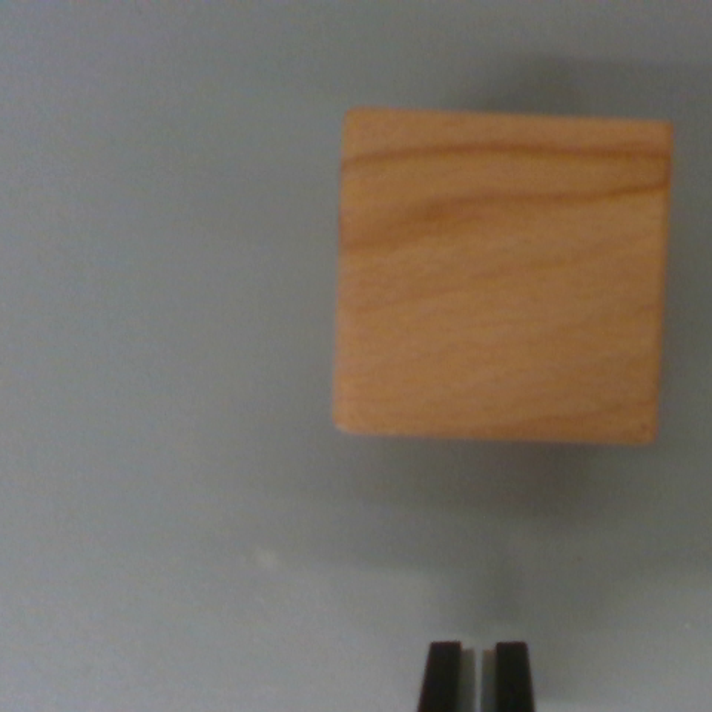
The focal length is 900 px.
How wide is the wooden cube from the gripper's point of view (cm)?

4.4 cm

